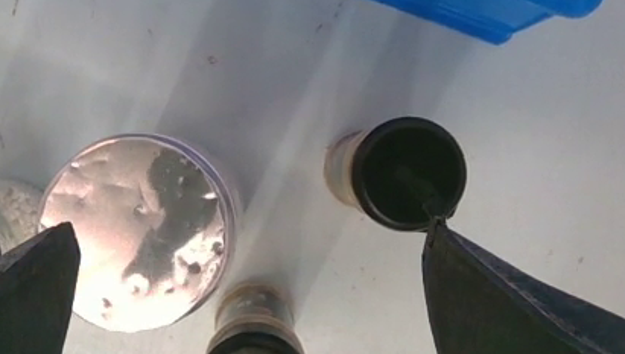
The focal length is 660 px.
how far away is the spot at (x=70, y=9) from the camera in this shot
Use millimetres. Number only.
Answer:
325
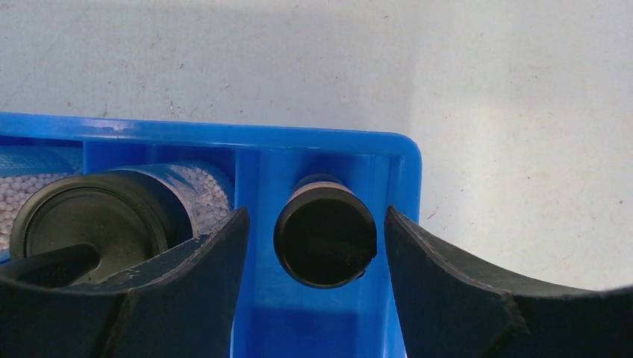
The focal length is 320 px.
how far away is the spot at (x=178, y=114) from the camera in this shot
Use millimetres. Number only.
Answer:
230
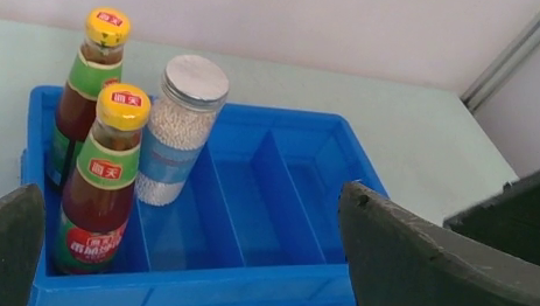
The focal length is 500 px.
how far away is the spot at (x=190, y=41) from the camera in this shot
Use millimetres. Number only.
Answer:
710
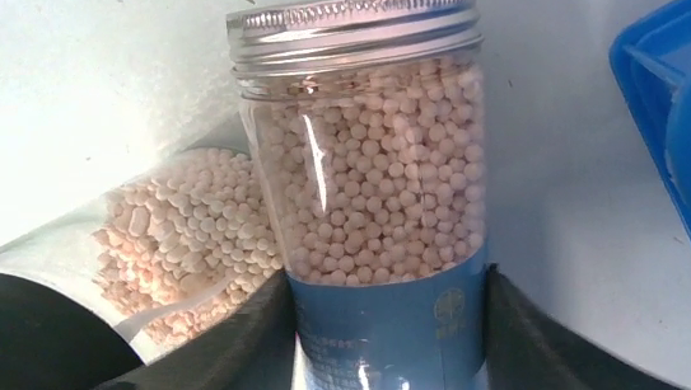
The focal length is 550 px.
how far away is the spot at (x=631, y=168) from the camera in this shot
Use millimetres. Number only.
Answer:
149
